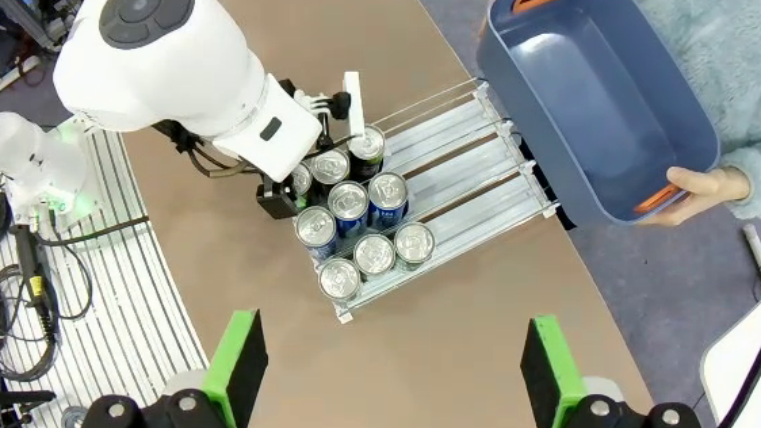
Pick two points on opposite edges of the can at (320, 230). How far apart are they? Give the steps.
True size ≈ 4.9 cm
Endpoints: (302, 243), (335, 221)
Size in the image = √((335 - 302)² + (243 - 221)²) = 40 px
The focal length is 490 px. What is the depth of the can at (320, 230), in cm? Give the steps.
Distance from the camera = focal length × true size / size in the image = 490 × 4.9 / 40 = 60.0 cm
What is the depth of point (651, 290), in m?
1.647
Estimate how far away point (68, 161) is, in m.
0.824
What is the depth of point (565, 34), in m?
0.652
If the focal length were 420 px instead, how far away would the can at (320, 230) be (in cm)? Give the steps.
Distance from the camera = focal length × true size / size in the image = 420 × 4.9 / 40 = 51.5 cm
